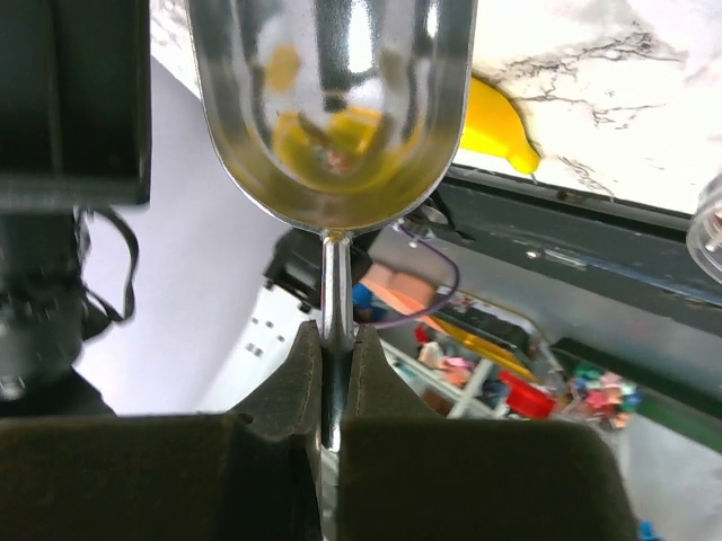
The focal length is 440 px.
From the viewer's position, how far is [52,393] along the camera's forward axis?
0.697 feet

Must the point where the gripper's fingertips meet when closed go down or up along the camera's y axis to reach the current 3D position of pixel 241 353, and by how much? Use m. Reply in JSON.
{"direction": "down", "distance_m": 0.063}

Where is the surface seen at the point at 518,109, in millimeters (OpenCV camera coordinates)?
(85, -90, 243)

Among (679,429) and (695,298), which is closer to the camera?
(695,298)

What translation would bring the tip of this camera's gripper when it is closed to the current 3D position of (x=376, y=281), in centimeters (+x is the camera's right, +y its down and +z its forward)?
(2.9, -0.4, 70.4)

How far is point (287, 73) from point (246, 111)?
0.042ft

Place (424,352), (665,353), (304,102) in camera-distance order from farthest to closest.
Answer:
(424,352) > (665,353) > (304,102)

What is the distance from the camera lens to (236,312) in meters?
0.792

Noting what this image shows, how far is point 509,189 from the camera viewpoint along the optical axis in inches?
13.74

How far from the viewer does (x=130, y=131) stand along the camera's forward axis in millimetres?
134

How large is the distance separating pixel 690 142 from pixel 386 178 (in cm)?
16.9

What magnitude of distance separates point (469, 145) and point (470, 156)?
71mm

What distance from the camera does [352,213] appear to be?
11.1 cm

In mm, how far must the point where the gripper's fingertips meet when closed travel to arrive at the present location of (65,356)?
159

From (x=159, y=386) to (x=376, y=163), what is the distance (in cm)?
75.5

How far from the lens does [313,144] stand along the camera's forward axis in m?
0.109

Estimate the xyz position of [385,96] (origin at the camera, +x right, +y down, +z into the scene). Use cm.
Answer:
(0.5, -4.2, 10.6)

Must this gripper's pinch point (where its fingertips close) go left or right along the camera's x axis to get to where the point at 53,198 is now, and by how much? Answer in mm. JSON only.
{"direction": "left", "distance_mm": 86}

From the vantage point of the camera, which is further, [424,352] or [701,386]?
[424,352]

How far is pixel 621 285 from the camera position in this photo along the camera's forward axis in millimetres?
358

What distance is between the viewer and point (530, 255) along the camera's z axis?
40.0 centimetres

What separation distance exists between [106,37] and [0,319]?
0.130m

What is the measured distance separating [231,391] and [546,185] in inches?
13.72

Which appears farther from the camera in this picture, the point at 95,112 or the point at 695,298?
the point at 695,298

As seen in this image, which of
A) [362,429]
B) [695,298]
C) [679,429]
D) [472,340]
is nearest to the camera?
[362,429]

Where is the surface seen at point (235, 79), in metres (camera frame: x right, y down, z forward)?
(-0.030, -0.045, 0.101)

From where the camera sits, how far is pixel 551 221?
341mm
